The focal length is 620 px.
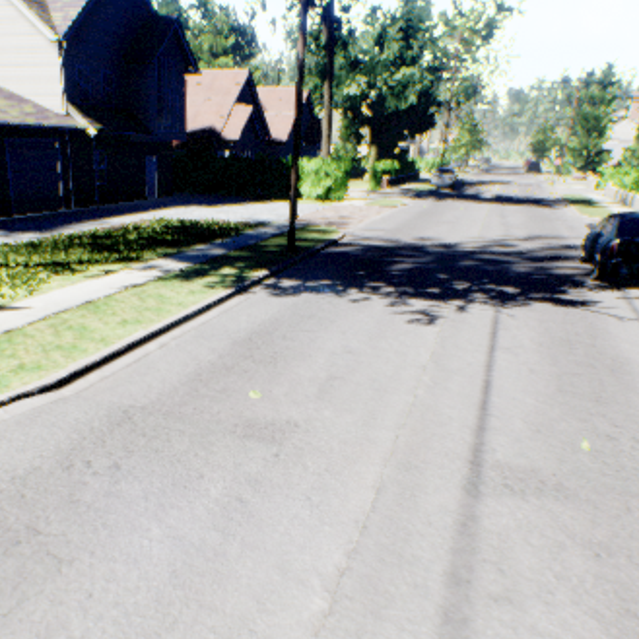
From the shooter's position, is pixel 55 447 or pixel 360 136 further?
pixel 360 136

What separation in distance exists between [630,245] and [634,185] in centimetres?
3125

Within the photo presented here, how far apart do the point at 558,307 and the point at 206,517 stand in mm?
10864

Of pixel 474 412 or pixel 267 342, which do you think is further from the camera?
pixel 267 342

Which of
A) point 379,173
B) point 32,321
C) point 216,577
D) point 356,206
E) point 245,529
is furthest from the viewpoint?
point 379,173

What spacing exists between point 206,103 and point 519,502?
4332cm

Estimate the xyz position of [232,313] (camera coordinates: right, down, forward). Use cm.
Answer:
(-173, -7, 1204)

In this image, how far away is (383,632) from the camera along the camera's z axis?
401 centimetres

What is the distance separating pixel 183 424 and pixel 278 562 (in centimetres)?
273

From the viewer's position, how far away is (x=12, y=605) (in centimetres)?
387

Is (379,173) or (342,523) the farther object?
(379,173)

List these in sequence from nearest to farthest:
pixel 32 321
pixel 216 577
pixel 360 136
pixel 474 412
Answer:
pixel 216 577, pixel 474 412, pixel 32 321, pixel 360 136

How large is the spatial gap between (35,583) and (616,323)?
39.2 feet

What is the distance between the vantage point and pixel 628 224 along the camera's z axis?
666 inches

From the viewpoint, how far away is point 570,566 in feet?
16.3

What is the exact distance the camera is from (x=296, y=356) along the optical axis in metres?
9.70

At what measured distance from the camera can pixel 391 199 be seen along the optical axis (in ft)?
136

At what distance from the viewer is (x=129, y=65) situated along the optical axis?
3224cm

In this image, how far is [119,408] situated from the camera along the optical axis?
23.8ft

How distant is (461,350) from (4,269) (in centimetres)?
1083

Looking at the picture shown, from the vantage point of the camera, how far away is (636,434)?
25.3 ft

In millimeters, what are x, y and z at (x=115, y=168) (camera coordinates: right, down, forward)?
(-10509, -7572, 31952)

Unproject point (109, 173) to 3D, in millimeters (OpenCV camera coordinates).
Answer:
(-10673, -7195, 31497)
